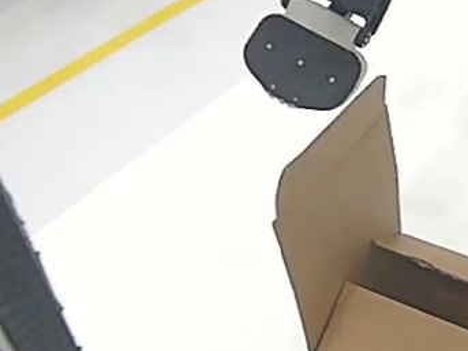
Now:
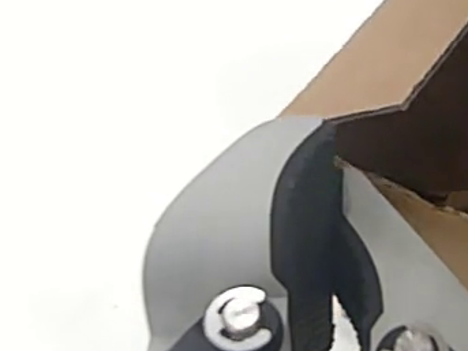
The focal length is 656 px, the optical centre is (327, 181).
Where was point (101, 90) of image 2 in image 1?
[158, 341]
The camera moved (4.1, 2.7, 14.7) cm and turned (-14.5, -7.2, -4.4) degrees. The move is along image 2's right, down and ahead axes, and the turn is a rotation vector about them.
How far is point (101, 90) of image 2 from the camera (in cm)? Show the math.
In image 1: (158, 341)
Lens distortion: small
Without the rotation = (158, 341) rotated by (14.5, 7.2, 4.4) degrees = (242, 161)
Disparity in x = 242 - 101 = 141 px
Pixels from centre = 242 - 327 = -85 px
Depth = (focal length · move right - pixels from centre · move ahead) / disparity = (656 · 4.1 - (-85) · 14.7) / 141 = (2689.6 - (-1249.5)) / 141 = 3939.1 / 141 = 27.9 cm
